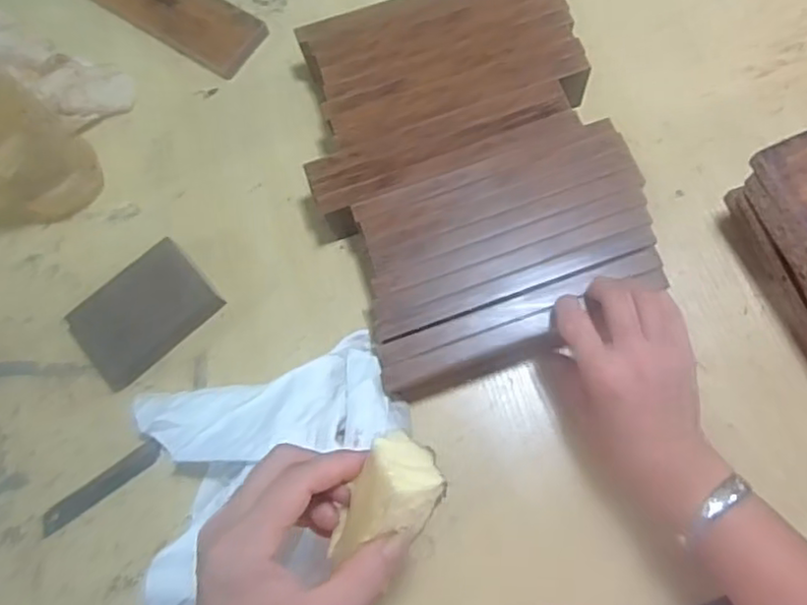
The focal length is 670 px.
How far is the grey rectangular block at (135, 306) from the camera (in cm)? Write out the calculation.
Edge pixels: (86, 359), (198, 269)
True size ≈ 11.5 cm
Apparent size = √((198 − 86)² + (359 − 269)²) = 144 px
Depth = focal length × true size / apparent size = 670 × 11.5 / 144 = 53.5 cm
